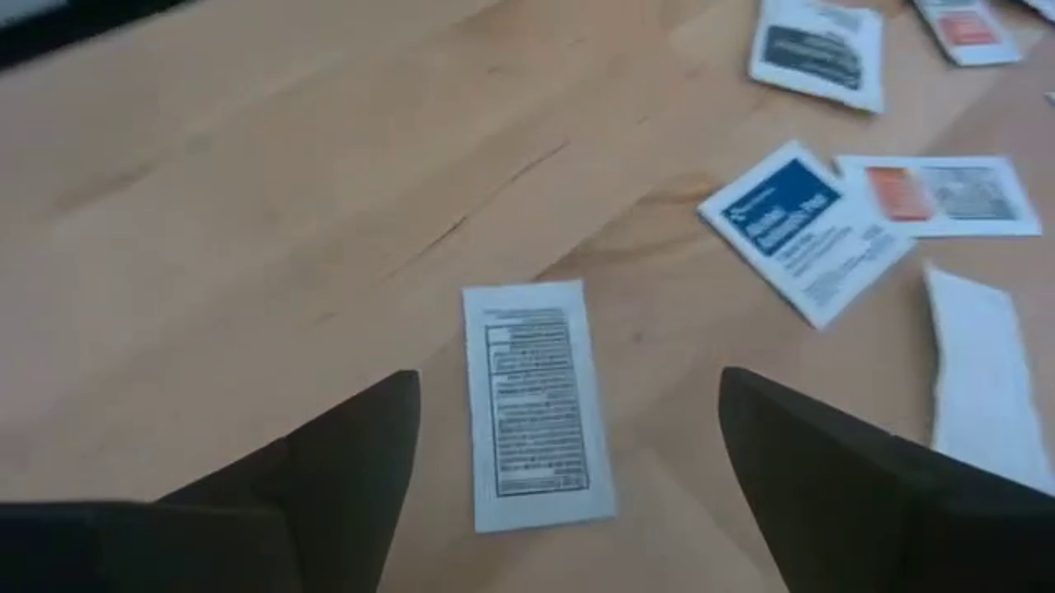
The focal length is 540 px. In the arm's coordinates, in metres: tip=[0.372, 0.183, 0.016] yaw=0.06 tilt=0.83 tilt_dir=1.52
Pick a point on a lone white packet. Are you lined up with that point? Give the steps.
Lone white packet: at (531, 404)
Going straight down, the gripper lands at: (554, 418)
Offset right in the image ≈ -0.005 m
Offset up in the image ≈ 0.003 m
Image right, in the arm's axes = (cos(yaw), sin(yaw)) = (cos(0.06), sin(0.06)) = (0.998, 0.060)
Image up, in the arm's axes = (-sin(yaw), cos(yaw)) = (-0.060, 0.998)
Move = offset right × image right + offset up × image up = -0.005 × (0.998, 0.060) + 0.003 × (-0.060, 0.998) = (-0.005, 0.003) m
Goal = tip + move = (0.372, 0.183) + (-0.005, 0.003) = (0.367, 0.186) m
Distance to move = √((-0.005)² + 0.003²) = 0.006 m
Lined up (within 0.02 m)? 0.006 < 0.02, so yes
